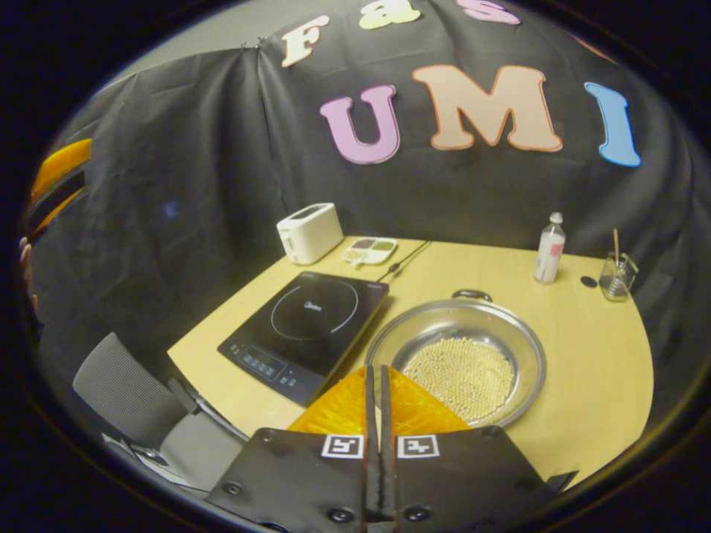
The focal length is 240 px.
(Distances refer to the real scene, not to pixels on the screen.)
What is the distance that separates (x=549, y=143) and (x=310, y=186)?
0.81 meters

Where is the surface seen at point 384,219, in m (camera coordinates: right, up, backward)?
(0.098, 0.182, -0.792)

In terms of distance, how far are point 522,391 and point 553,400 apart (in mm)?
74

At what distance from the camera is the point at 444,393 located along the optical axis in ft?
0.98

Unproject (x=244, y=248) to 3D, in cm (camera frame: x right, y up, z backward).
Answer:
(-44.1, 8.3, -87.4)

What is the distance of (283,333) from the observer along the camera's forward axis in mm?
418

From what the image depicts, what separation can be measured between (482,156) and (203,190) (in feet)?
3.02

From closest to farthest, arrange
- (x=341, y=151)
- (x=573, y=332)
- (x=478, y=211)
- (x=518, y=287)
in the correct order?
(x=573, y=332) < (x=518, y=287) < (x=478, y=211) < (x=341, y=151)

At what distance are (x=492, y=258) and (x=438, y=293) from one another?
0.23m

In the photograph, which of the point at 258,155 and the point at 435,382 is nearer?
the point at 435,382

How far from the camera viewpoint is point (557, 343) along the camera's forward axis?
30.6 centimetres

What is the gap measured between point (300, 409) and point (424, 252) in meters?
0.58

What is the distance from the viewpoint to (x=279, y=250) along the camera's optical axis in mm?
993

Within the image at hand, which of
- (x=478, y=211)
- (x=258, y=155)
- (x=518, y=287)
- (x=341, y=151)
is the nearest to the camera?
(x=518, y=287)

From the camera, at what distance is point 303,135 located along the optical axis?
73.0 centimetres

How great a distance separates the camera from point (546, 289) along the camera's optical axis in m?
0.43

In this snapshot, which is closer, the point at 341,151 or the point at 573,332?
the point at 573,332

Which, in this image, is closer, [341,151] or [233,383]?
[233,383]

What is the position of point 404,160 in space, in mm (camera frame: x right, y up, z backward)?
(139, 358, -631)

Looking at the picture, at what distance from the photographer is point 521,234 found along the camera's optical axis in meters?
0.57

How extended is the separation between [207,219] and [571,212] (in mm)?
1182

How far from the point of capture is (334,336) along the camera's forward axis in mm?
395

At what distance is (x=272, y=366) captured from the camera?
0.35 metres
